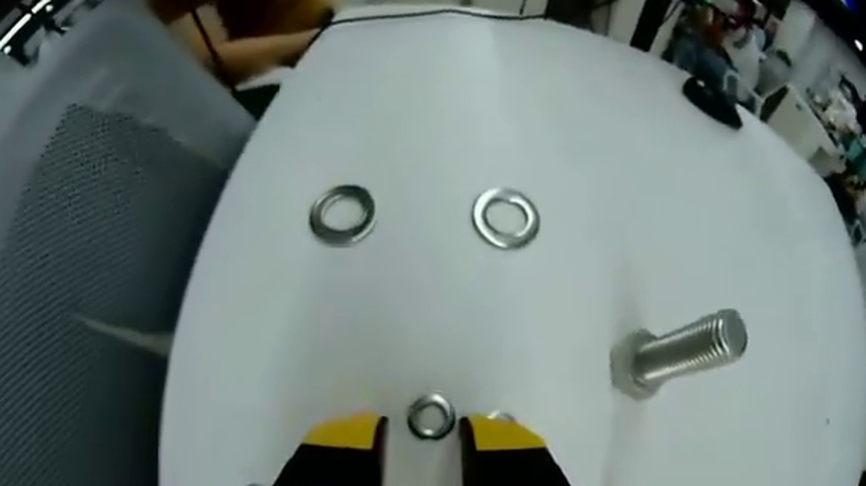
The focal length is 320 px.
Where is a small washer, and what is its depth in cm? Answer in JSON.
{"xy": [432, 418], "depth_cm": 12.3}
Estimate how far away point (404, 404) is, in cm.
12.6
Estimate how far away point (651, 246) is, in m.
0.152
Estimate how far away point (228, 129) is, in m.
0.187
